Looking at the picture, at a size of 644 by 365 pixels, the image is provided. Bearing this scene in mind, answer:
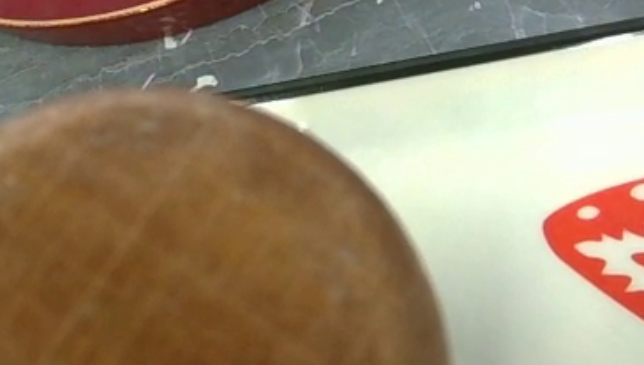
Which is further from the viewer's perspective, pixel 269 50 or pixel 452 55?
pixel 269 50

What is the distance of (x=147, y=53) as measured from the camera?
27.5 centimetres

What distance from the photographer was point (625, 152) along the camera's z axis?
21.4 centimetres

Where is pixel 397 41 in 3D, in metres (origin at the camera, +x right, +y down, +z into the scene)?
(0.023, -0.045, 0.251)

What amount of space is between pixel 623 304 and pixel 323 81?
100 millimetres

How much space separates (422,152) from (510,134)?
0.024 m

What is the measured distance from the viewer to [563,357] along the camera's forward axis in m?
0.197

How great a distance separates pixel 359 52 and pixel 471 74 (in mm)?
39

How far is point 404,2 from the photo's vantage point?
0.840 ft

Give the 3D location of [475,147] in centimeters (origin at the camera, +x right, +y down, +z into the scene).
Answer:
(4.1, -1.0, 22.5)

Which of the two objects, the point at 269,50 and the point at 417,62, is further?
the point at 269,50

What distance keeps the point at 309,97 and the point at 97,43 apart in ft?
0.296

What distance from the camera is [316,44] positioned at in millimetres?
258

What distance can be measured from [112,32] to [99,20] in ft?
0.044

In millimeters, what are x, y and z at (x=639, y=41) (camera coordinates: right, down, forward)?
(81, -37, 220)

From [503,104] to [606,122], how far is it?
0.084 feet

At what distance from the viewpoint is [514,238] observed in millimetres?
212

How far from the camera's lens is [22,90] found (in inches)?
11.20

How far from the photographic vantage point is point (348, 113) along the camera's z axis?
238 mm

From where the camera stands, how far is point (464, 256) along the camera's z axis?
213 millimetres
